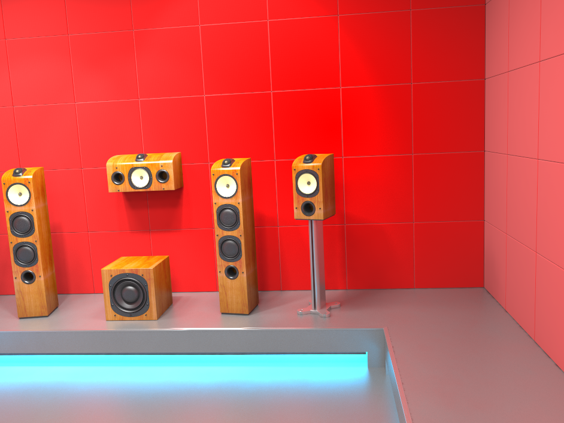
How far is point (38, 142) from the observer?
4.08 m

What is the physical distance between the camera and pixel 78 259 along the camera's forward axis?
13.8 feet

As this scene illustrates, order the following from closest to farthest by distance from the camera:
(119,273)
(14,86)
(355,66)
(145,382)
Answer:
(145,382), (119,273), (355,66), (14,86)

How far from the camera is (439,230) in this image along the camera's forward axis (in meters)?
3.89

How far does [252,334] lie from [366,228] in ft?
3.94

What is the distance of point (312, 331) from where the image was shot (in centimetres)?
328

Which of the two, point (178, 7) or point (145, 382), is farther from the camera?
point (178, 7)

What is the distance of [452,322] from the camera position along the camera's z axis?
129 inches

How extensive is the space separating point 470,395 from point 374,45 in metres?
2.41

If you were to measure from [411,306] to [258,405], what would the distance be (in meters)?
1.29

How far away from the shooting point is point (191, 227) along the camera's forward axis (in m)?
4.07

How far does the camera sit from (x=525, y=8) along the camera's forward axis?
2.88 meters

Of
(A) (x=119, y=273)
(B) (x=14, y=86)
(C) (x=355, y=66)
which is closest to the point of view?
(A) (x=119, y=273)

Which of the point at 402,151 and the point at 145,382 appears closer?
the point at 145,382

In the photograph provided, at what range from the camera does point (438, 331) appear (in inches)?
124

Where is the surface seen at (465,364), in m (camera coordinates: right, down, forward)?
(0.93, 0.77, 2.70)

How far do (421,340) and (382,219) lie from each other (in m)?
1.11

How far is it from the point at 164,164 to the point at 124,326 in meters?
1.15

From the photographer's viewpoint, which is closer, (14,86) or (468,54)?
(468,54)

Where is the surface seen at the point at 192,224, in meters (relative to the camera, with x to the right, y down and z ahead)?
(-0.69, 0.10, 4.06)

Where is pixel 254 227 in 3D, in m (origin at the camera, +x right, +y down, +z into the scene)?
(-0.21, 0.12, 4.02)

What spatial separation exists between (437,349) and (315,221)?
1.08 m

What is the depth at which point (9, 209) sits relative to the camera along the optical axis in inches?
141
